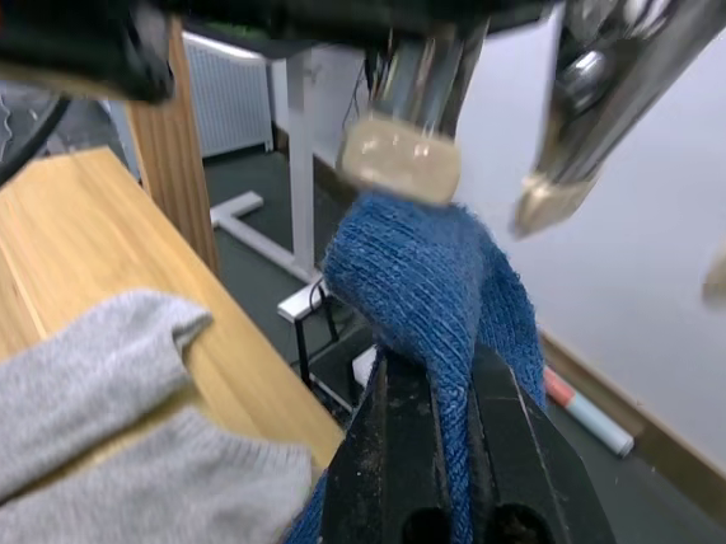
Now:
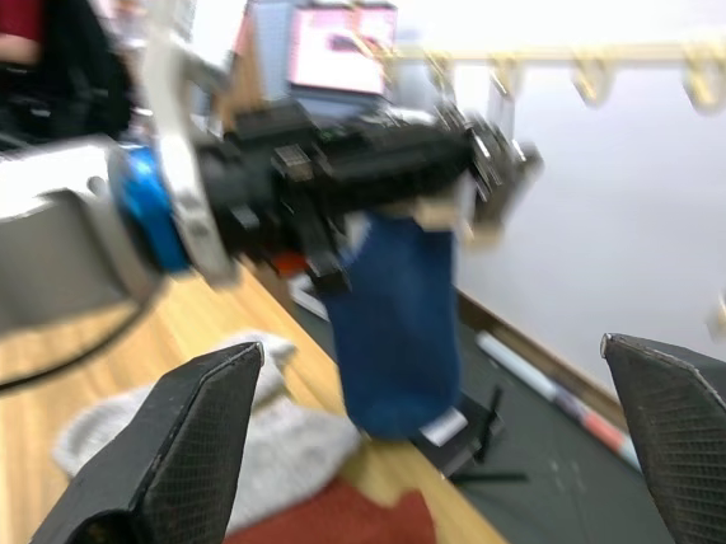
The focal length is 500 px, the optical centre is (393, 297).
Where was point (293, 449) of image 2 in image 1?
[198, 506]
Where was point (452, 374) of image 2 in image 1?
hidden
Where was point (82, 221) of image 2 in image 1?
out of view
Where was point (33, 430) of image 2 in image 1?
out of view
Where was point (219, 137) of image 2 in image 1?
out of view
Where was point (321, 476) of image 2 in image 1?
out of view
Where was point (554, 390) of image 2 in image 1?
hidden
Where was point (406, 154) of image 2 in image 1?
out of view
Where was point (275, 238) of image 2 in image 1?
moved
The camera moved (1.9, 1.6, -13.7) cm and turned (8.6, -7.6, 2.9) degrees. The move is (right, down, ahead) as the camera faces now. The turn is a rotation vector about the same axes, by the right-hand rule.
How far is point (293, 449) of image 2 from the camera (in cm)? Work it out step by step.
Match in image 1: (198, 506)
Lens distortion: small
Corrected for the turn = (198, 506) rotated by (-8.6, 7.6, -2.9) degrees = (272, 598)
Shift in y = 598 - 449 = 149 px
Pixels from centre = 598 - 297 = 301 px
Depth = (focal length * move down - pixels from centre * move ahead) / shift = (500 * 1.6 - 301 * (-13.7)) / 149 = (800 - (-4123.7)) / 149 = 4923.7 / 149 = 33.0 cm
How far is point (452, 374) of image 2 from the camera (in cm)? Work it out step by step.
Match in image 1: hidden, so can't triangulate
Depth by eye: about 32.8 cm
